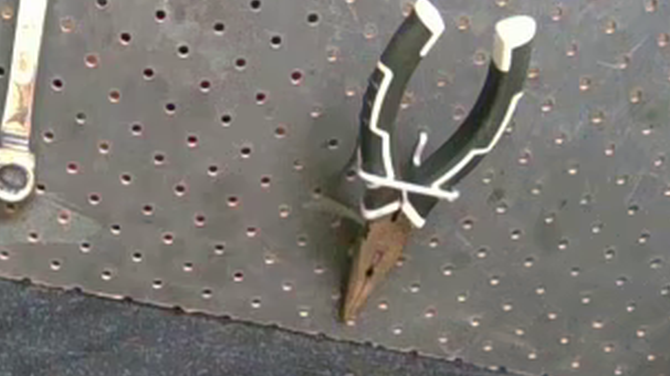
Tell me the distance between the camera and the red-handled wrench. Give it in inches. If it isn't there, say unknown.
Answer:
unknown
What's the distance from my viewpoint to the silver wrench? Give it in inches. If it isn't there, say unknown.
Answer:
Roughly 11.4 inches.
